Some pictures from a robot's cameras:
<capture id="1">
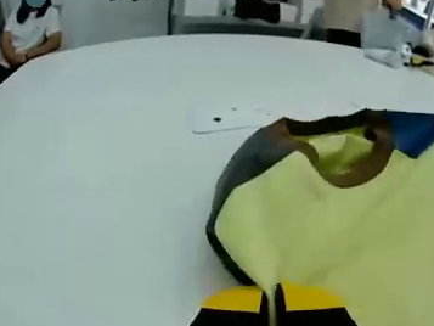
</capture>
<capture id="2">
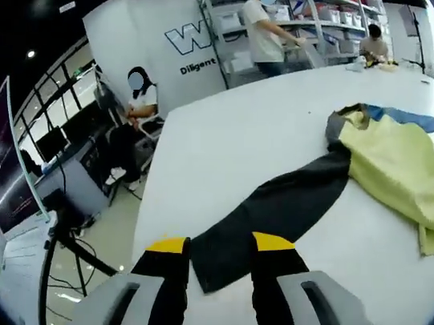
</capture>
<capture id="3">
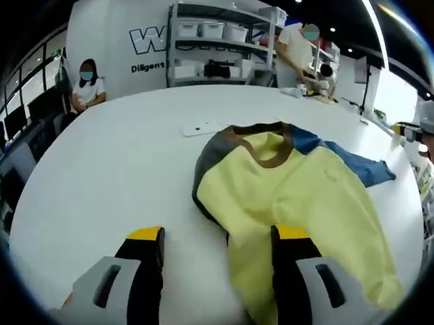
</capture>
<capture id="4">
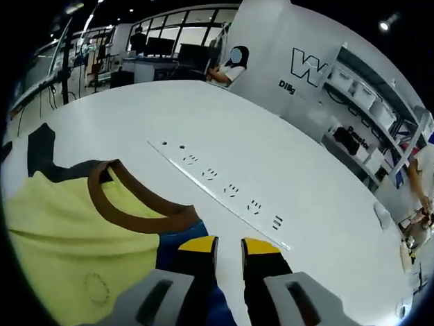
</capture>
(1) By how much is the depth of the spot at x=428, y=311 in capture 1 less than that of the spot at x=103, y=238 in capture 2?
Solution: 122 cm.
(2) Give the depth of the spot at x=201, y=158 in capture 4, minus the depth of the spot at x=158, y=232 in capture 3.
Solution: 15 cm.
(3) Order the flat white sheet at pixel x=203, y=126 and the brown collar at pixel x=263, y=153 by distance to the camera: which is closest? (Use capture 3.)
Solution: The brown collar.
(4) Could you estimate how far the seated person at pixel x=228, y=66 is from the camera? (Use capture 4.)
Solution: About 153 cm.
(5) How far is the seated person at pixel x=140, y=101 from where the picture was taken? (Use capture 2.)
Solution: About 167 cm.
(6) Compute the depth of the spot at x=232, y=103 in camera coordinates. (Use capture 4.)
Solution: About 58 cm.
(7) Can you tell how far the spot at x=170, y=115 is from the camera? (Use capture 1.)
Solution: About 30 cm.
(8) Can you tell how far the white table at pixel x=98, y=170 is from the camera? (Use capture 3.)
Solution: About 18 cm.
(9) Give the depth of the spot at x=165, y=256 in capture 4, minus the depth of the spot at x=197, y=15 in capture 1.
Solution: -152 cm.
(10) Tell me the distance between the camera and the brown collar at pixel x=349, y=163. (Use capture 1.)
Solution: About 18 cm.
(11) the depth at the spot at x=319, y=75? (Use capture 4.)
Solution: About 144 cm.
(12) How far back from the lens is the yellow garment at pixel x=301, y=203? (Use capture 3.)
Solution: About 13 cm.
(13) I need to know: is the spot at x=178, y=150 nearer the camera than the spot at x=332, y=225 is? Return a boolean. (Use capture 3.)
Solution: False
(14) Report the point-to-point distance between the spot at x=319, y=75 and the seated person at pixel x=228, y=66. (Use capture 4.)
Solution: About 134 cm.
